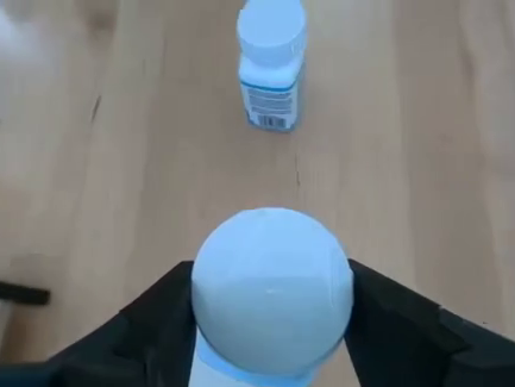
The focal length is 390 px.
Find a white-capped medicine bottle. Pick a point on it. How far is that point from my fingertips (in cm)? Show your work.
Where the fingertips would meet: pixel (273, 280), depth ≈ 10.9 cm
White-capped medicine bottle: pixel (271, 18), depth ≈ 21.6 cm
Ahead = object depth - fingertip depth = 21.6 - 10.9 = 10.7 cm
Right of the fingertips ≈ 1.0 cm
Down from the fingertips ≈ -12.9 cm
Straight-line distance = sqrt(ahead^2 + right^2 + down^2) = sqrt(10.7^2 + 1.0^2 + (-12.9)^2) = 16.8 cm
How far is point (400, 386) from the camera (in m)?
0.070
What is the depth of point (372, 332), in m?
0.080
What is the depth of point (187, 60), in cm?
32.0
